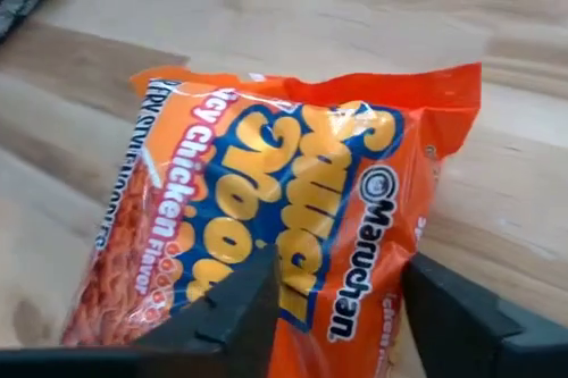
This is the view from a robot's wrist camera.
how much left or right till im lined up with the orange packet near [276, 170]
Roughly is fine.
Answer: left 2 cm
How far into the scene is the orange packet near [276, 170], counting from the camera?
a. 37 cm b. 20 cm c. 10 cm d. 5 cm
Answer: c.
